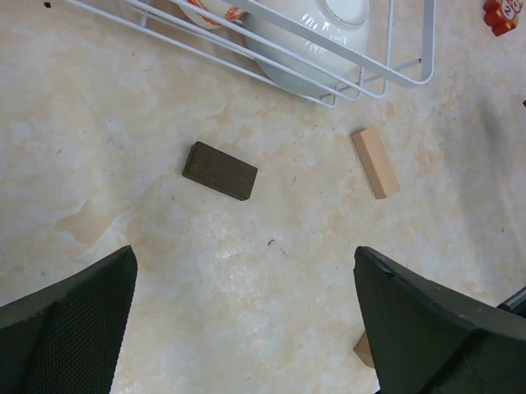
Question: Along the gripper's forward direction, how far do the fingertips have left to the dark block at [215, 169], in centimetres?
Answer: 14.5 cm.

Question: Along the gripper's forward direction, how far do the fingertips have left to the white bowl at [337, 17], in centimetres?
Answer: 21.9 cm.

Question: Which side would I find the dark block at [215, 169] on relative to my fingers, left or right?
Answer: Left.

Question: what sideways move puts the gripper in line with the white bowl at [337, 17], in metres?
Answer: 0.071 m right.

